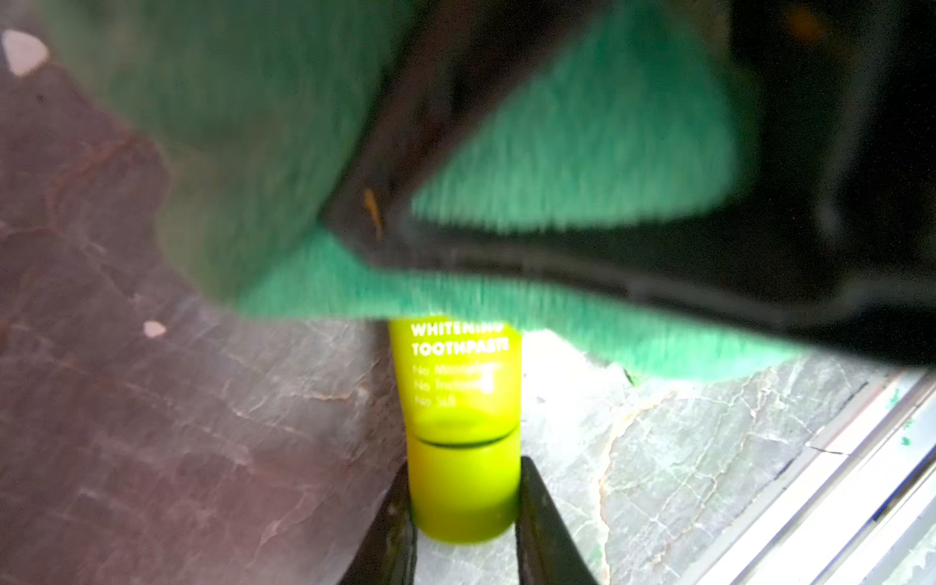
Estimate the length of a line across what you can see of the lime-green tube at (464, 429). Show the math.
Actual size ≈ 2.8 cm
Edges: (406, 429), (519, 429)
Size in the image = 519 - 406 = 113 px
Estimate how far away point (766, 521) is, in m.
0.12
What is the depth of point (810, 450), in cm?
12.6
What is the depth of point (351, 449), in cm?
9.4
